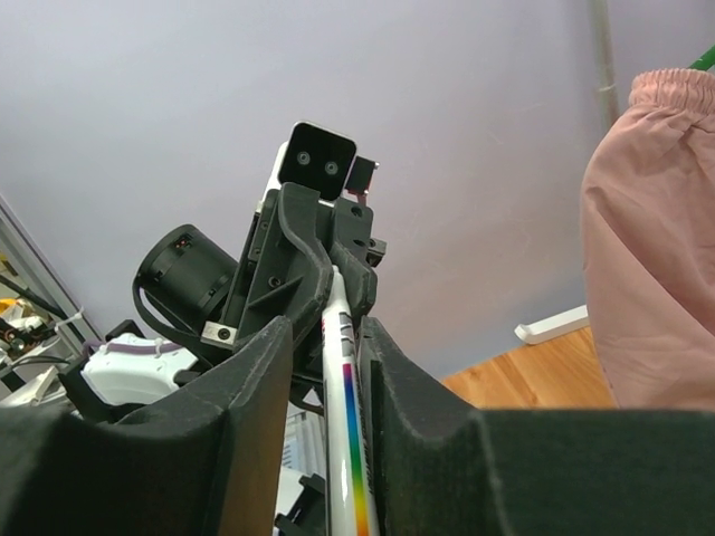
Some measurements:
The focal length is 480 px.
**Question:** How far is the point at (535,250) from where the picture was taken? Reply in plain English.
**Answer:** 77.6 cm.

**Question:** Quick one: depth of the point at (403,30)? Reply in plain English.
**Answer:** Roughly 61.2 cm.

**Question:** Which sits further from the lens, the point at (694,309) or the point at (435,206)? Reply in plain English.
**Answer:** It would be the point at (435,206).

